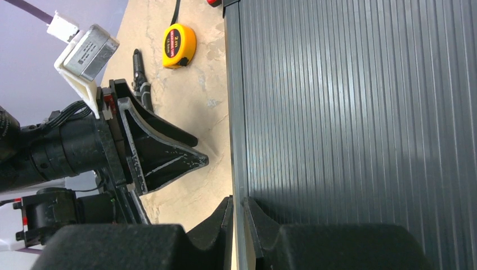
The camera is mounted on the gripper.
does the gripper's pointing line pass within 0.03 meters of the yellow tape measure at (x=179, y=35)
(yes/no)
No
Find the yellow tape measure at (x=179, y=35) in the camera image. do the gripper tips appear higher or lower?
Lower
